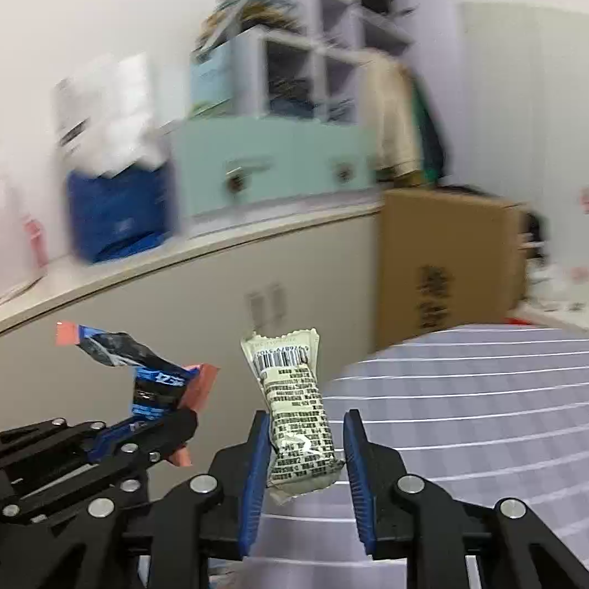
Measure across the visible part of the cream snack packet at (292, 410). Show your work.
Real span ≈ 6.4 cm
Edge pixels: (279, 336), (308, 491)
Apparent span = √((308 − 279)² + (491 − 336)²) = 158 px
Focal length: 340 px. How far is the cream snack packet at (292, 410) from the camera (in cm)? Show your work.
Distance from the camera = focal length × real span ÷ apparent span = 340 × 6.4 ÷ 158 = 13.8 cm
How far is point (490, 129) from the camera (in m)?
1.214
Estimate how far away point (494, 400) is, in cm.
29.5
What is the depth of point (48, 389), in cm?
48.7
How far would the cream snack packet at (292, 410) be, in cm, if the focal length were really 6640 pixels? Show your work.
Distance from the camera = focal length × real span ÷ apparent span = 6640 × 6.4 ÷ 158 = 269.0 cm
